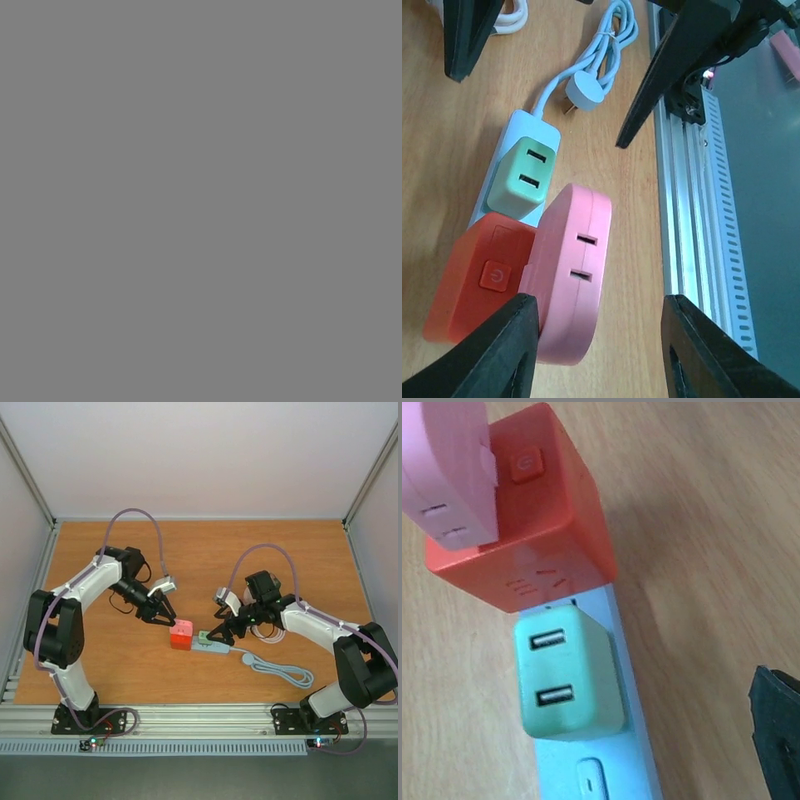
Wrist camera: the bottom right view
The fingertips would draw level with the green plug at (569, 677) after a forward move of one inch.
